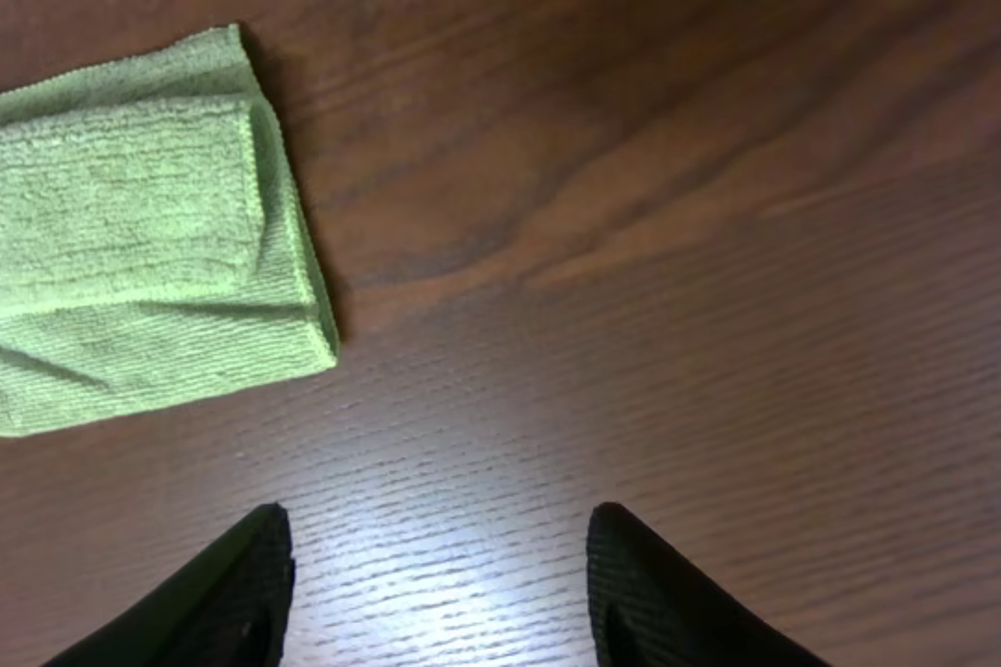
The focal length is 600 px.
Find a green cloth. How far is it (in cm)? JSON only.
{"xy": [86, 284], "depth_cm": 22.3}
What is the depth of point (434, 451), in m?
0.22
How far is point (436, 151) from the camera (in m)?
0.20
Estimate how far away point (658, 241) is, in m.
0.20
